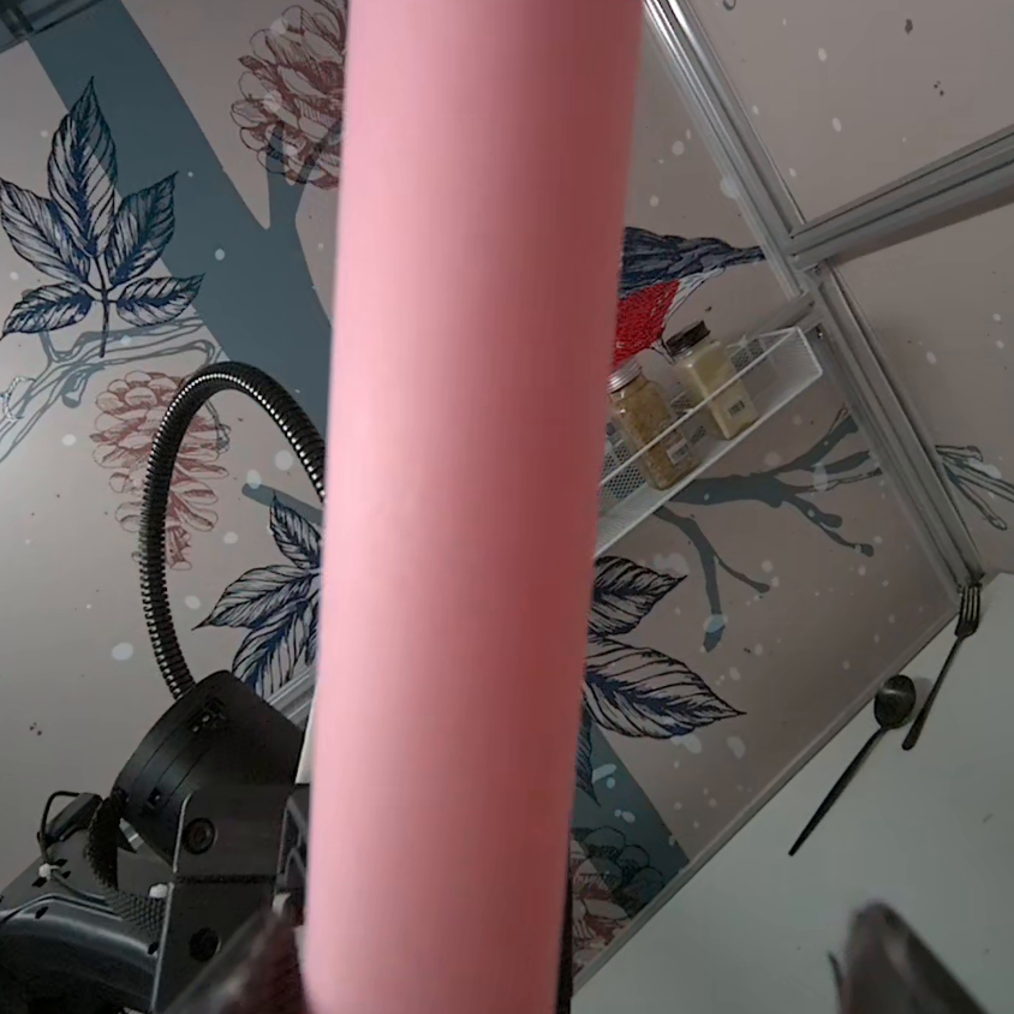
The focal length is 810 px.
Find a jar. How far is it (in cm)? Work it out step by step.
Location: (707, 359)
Edge pixels: (685, 330), (744, 429)
Apparent size = √((744 − 685)² + (429 − 330)²) = 115 px
Physical size ≈ 10.6 cm
Depth = focal length × physical size ÷ apparent size = 810 × 10.6 ÷ 115 = 74.7 cm
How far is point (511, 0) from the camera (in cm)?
7.2
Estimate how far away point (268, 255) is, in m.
0.76
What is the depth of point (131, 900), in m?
0.39
